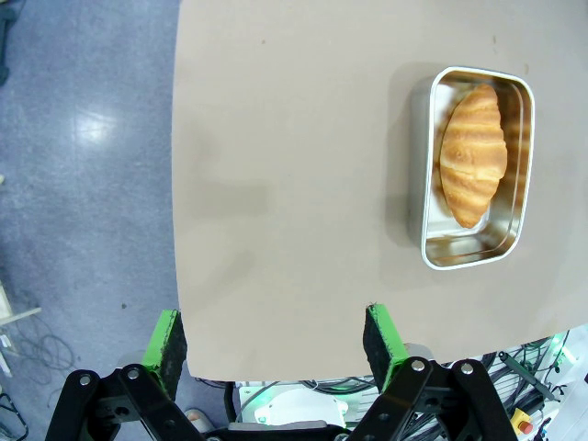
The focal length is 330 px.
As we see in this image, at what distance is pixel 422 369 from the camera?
9.1 cm

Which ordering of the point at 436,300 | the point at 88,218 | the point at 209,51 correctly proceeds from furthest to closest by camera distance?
1. the point at 88,218
2. the point at 436,300
3. the point at 209,51

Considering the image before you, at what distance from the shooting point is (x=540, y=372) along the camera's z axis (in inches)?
27.79

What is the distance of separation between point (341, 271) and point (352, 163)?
11.6cm

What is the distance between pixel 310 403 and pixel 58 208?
119.4 cm

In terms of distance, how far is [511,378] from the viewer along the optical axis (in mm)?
713

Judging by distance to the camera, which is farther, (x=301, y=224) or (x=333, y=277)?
(x=333, y=277)

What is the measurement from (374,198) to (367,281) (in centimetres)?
9.6

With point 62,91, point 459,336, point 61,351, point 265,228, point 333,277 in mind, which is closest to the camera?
point 265,228

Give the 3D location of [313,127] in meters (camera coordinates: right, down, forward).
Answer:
(0.025, -0.092, 0.296)

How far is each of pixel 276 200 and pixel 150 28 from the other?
3.392 ft

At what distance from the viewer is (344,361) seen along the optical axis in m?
0.404

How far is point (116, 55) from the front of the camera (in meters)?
0.971

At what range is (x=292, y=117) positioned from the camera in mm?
291

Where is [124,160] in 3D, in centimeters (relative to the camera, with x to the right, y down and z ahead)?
(-59.4, -24.6, 110.7)

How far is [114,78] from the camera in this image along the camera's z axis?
100.0cm

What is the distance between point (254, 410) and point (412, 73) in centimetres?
63.6

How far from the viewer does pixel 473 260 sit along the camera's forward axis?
314 millimetres

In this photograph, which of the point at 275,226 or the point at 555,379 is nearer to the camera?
the point at 275,226

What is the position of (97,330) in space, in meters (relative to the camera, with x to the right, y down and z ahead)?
(-0.896, 0.487, 1.357)

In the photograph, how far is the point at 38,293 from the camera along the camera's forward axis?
4.134ft

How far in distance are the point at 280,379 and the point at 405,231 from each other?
24.9 cm
